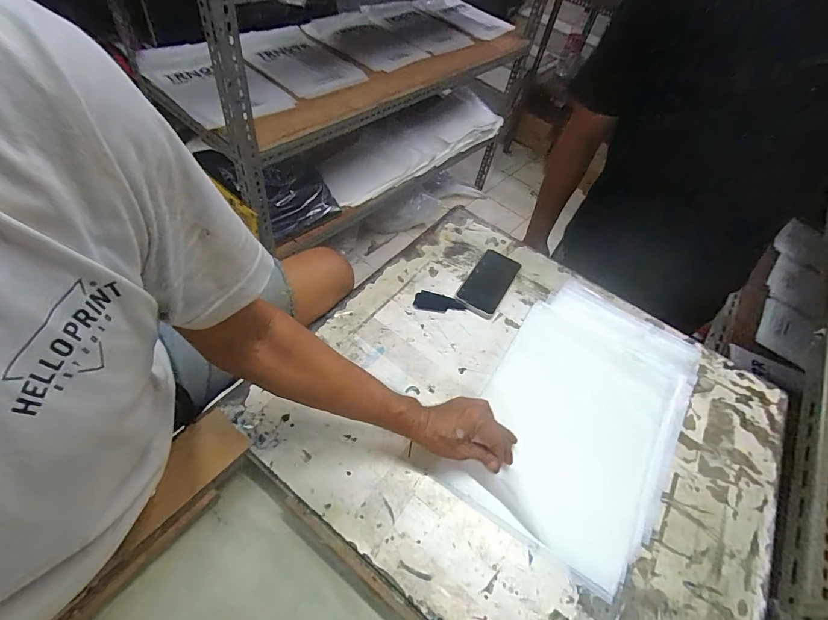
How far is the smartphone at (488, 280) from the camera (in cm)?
75.5
